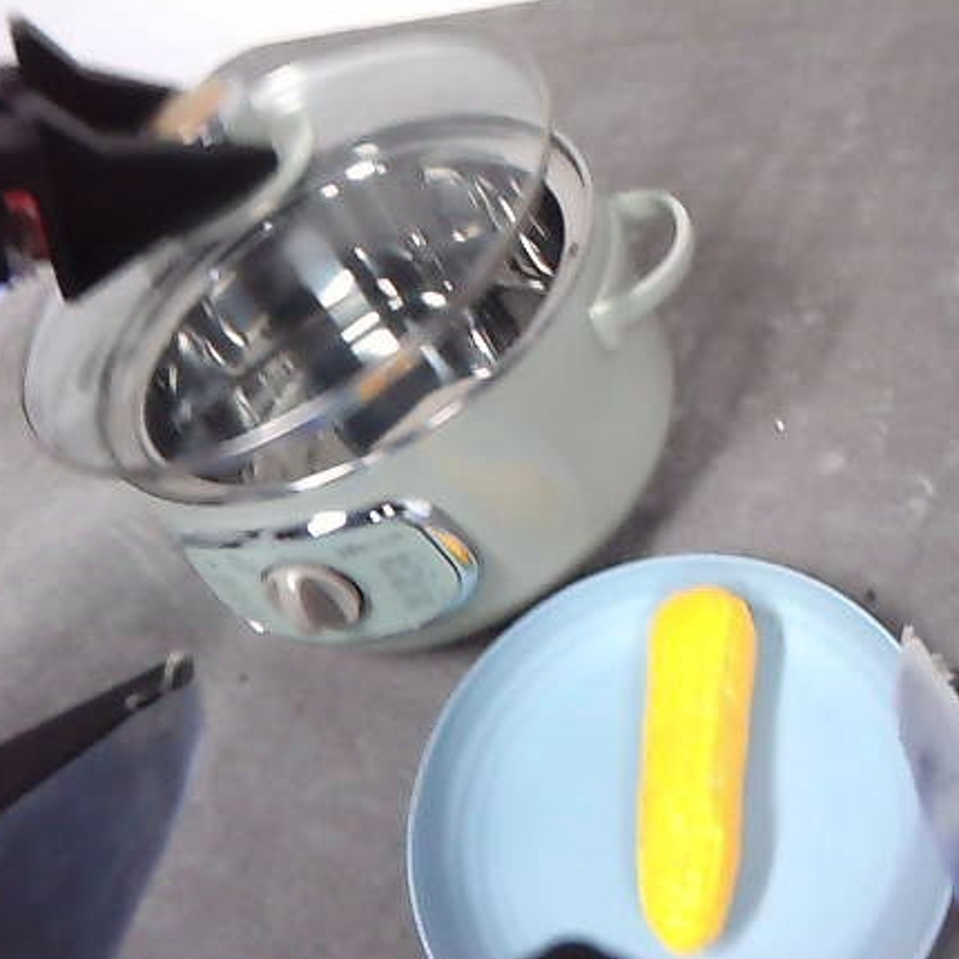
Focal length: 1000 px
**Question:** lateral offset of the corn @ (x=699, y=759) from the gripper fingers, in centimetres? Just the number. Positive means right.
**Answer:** 5

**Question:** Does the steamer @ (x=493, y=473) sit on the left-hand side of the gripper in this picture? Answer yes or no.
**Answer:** Yes.

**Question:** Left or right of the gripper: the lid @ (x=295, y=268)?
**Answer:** left

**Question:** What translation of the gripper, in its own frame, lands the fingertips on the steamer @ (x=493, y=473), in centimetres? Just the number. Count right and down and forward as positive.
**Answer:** (-2, 6, 24)

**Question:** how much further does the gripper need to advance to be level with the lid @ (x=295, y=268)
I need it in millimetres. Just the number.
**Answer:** 398

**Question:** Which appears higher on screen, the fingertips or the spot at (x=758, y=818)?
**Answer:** The fingertips.

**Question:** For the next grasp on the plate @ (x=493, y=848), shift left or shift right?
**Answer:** left

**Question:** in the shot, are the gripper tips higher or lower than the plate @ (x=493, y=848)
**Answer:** Higher.

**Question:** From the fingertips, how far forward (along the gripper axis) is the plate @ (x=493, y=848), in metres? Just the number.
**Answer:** 0.19

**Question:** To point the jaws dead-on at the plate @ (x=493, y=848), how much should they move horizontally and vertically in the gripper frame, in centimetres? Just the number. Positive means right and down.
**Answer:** (-2, 20)

